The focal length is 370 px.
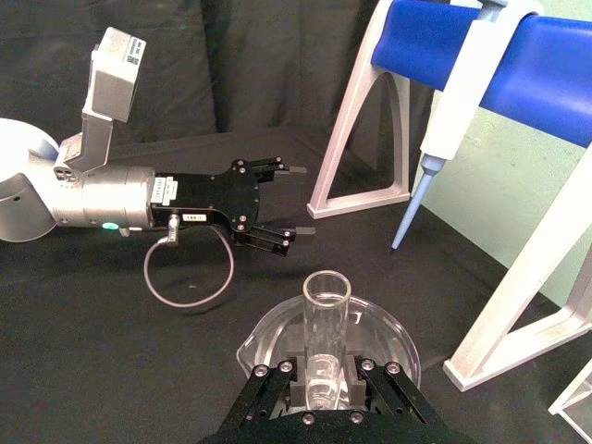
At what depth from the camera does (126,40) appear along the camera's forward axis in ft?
0.728

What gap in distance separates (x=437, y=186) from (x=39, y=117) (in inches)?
33.70

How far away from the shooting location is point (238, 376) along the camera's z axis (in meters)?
0.314

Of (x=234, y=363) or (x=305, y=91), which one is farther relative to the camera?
(x=305, y=91)

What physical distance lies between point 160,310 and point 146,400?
95mm

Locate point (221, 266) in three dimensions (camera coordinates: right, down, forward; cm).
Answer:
(-8.5, 5.1, 42.2)

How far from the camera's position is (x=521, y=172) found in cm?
70.3

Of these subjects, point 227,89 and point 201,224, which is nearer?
point 201,224

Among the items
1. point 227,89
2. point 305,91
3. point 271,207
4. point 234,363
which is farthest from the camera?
point 305,91

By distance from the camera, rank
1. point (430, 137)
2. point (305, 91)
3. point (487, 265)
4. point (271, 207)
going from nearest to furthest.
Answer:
point (430, 137) → point (487, 265) → point (271, 207) → point (305, 91)

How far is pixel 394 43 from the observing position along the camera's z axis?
15.11 inches

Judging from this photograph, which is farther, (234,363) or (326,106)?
(326,106)

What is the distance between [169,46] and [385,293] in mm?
545

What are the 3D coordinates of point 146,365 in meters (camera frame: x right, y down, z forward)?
(-0.131, 0.126, 0.318)

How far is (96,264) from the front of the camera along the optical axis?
420mm

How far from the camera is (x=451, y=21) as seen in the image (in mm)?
320

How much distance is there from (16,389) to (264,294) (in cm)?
22.6

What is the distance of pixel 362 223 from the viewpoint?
51.2 centimetres

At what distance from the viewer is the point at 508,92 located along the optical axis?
0.275 m

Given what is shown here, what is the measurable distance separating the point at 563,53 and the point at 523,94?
0.107 feet

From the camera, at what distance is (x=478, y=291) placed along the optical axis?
411 millimetres

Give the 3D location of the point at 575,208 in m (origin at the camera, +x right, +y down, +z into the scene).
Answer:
(0.176, -0.009, 0.227)

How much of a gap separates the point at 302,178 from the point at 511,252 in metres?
0.596
